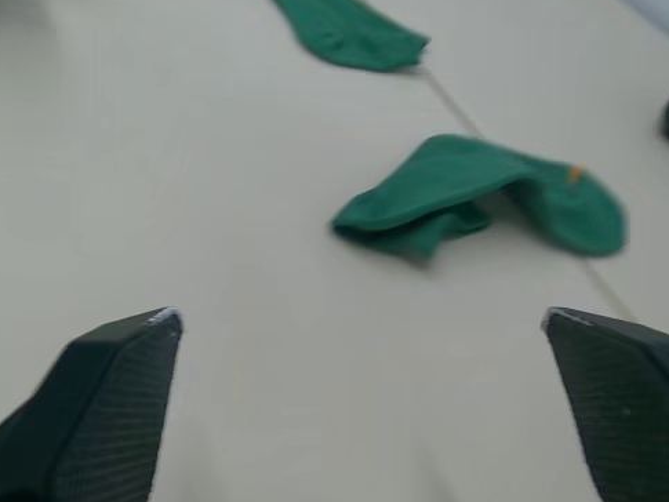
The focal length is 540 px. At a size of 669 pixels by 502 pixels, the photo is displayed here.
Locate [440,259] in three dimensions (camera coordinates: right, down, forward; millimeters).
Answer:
(47, 4, 244)

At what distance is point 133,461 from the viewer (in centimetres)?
7.5

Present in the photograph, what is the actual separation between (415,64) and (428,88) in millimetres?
32

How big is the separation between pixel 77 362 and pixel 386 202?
0.601 feet

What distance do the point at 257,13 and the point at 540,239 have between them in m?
0.231

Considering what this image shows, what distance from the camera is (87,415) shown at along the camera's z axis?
6.1 cm

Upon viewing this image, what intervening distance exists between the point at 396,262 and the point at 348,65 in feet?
0.560

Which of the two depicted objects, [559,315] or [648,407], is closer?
[648,407]

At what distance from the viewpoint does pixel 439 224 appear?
0.239m

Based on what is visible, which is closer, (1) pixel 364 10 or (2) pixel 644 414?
(2) pixel 644 414

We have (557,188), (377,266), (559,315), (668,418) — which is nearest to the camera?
(668,418)

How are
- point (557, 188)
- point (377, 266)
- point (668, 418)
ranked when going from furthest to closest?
point (557, 188) > point (377, 266) > point (668, 418)

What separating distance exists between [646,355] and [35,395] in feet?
0.255

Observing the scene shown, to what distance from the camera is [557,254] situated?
276 millimetres

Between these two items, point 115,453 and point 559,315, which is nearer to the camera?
point 115,453

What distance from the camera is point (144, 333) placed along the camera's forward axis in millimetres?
81

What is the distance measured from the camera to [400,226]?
24.1 centimetres

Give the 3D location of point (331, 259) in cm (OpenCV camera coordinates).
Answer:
(-0.1, 0.4, 22.3)

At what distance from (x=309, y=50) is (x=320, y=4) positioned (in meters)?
0.075

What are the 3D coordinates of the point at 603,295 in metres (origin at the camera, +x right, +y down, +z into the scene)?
(0.136, 0.023, 0.275)

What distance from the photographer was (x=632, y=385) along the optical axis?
74 mm

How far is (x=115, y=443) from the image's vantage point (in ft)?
0.225

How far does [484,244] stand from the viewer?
262 mm
